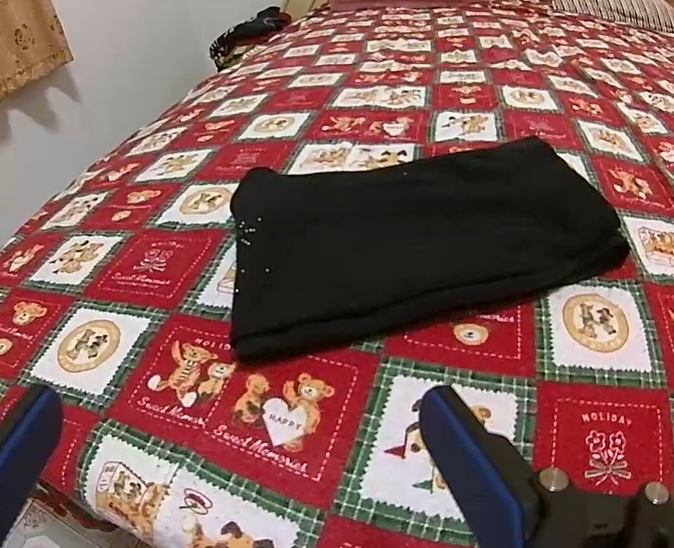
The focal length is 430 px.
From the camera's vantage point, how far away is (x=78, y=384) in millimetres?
253

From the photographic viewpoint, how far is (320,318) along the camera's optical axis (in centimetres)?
25.4

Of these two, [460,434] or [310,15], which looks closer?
[460,434]

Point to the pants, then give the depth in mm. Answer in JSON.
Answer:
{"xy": [420, 240], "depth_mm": 291}

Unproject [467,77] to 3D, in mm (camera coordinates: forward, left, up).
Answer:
(614, -221, 302)

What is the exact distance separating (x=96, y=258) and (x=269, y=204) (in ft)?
0.594

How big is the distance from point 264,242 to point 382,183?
4.38 inches

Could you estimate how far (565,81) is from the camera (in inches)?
23.21

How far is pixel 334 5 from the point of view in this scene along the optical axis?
136.1cm

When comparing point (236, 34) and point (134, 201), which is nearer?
point (134, 201)

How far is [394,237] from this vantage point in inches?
11.62

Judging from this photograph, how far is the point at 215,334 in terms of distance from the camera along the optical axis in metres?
0.281

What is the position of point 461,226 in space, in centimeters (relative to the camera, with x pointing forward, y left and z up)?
(29.8, -9.0, 3.3)

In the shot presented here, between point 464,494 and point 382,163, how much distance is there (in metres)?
0.386

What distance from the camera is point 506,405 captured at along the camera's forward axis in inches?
8.54

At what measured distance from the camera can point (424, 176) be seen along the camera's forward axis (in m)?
0.343

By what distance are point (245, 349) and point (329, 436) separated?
0.073 metres

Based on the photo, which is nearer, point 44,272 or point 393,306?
point 393,306
